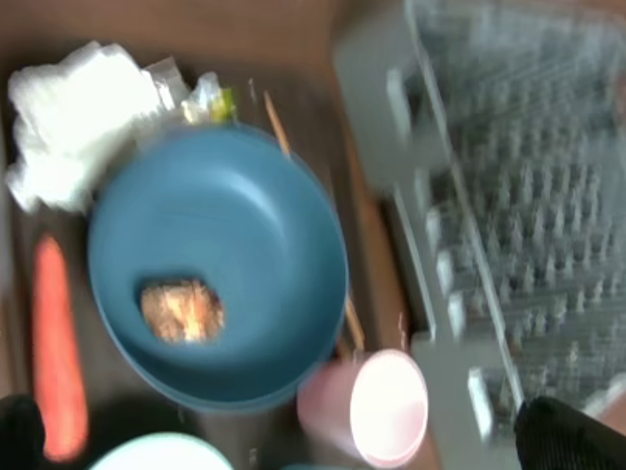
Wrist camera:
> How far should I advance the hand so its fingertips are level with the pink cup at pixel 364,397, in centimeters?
Roughly 20.2 centimeters ahead of the tips.
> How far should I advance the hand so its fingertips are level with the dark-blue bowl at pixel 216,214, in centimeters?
Roughly 30.3 centimeters ahead of the tips.
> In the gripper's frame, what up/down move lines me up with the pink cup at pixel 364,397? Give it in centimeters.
The up/down offset of the pink cup at pixel 364,397 from the tool axis, in the gripper's own frame, is 18.3 centimeters down.
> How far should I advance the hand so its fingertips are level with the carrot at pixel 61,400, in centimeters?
Roughly 15.6 centimeters ahead of the tips.
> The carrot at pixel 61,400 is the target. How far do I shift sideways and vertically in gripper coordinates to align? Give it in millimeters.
To line the gripper up with the carrot at pixel 61,400 in its own frame, it should move 133 millimeters to the left and 143 millimeters down.
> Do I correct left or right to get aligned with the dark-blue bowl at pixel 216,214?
For the dark-blue bowl at pixel 216,214, it's left.
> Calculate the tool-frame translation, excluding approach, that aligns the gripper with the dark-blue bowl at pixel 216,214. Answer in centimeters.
Move 5.4 centimeters to the left and 8.5 centimeters down.
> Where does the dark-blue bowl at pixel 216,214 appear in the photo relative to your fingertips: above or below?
The dark-blue bowl at pixel 216,214 appears above the fingertips in the photo.
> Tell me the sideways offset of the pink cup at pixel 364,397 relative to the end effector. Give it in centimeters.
Roughly 5.8 centimeters to the right.
